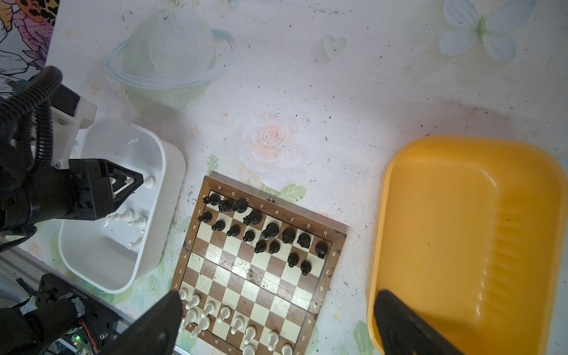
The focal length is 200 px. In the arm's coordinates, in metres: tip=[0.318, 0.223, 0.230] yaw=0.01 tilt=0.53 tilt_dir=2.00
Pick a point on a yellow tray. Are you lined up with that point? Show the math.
Yellow tray: pixel (466, 249)
Going straight down, the gripper lands at: (309, 226)
Error right in the picture ≈ 0.204 m
Error up in the picture ≈ -0.023 m
Picture right, in the arm's axes = (cos(yaw), sin(yaw)) = (cos(0.01), sin(0.01)) = (1.000, 0.010)
Picture up, in the arm's axes = (-sin(yaw), cos(yaw)) = (-0.010, 1.000)
Move = error right × picture right + error up × picture up = 0.204 × (1.000, 0.010) + (-0.023) × (-0.010, 1.000) = (0.204, -0.021) m
New position = tip + move = (0.318, 0.223) + (0.204, -0.021) = (0.522, 0.202) m
Length of the move = √(0.204² + (-0.021)²) = 0.205 m
Lined up (within 0.02 m)? 0.205 ≥ 0.02, so no
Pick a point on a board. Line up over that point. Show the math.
Board: pixel (249, 281)
Going straight down, the gripper lands at: (309, 226)
Error right in the picture ≈ -0.094 m
Error up in the picture ≈ -0.083 m
Picture right, in the arm's axes = (cos(yaw), sin(yaw)) = (cos(0.01), sin(0.01)) = (1.000, 0.010)
Picture up, in the arm's axes = (-sin(yaw), cos(yaw)) = (-0.010, 1.000)
Move = error right × picture right + error up × picture up = -0.094 × (1.000, 0.010) + (-0.083) × (-0.010, 1.000) = (-0.093, -0.084) m
New position = tip + move = (0.318, 0.223) + (-0.093, -0.084) = (0.225, 0.139) m
Length of the move = √((-0.093)² + (-0.084)²) = 0.125 m
Lined up already (within 0.02 m)? 0.125 ≥ 0.02, so no
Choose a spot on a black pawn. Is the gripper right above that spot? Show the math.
Black pawn: pixel (306, 266)
Going straight down, the gripper lands at: (309, 226)
Error right in the picture ≈ -0.004 m
Error up in the picture ≈ -0.052 m
Picture right, in the arm's axes = (cos(yaw), sin(yaw)) = (cos(0.01), sin(0.01)) = (1.000, 0.010)
Picture up, in the arm's axes = (-sin(yaw), cos(yaw)) = (-0.010, 1.000)
Move = error right × picture right + error up × picture up = -0.004 × (1.000, 0.010) + (-0.052) × (-0.010, 1.000) = (-0.003, -0.052) m
New position = tip + move = (0.318, 0.223) + (-0.003, -0.052) = (0.315, 0.171) m
Length of the move = √((-0.003)² + (-0.052)²) = 0.052 m
Lined up (within 0.02 m)? 0.052 ≥ 0.02, so no
